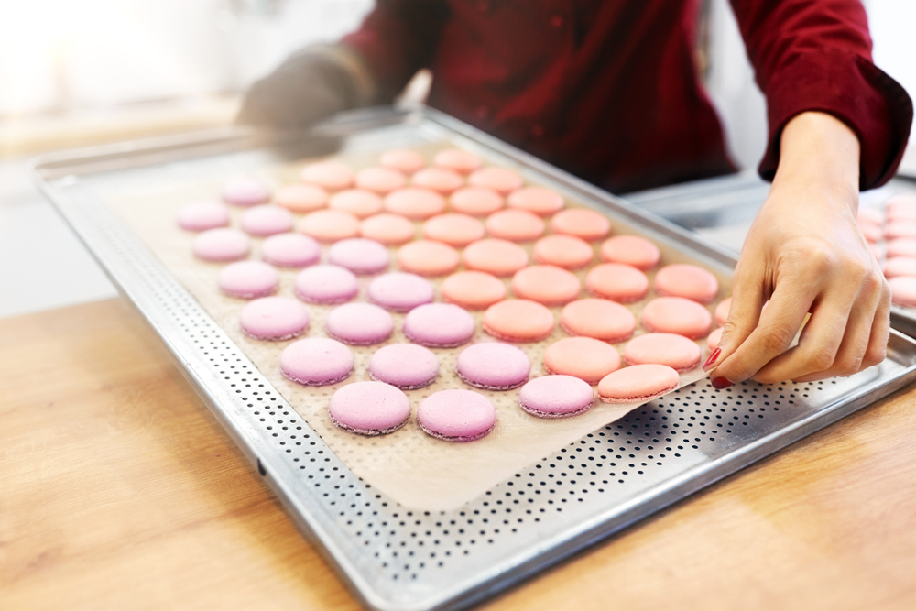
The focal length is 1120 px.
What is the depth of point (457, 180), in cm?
89.8
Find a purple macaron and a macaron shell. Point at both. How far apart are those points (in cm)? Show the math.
Purple macaron: at (369, 408), depth ~ 59.6 cm
Macaron shell: at (637, 384), depth ~ 61.4 cm
Difference across the image ~ 14.7 cm
Depth difference = 61.4 - 59.6 = 1.8 cm
Distance = sqrt(difference across the image**2 + depth difference**2) = sqrt(14.7**2 + 1.8**2) = 14.8 cm
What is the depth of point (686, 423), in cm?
59.7
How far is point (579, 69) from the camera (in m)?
0.919
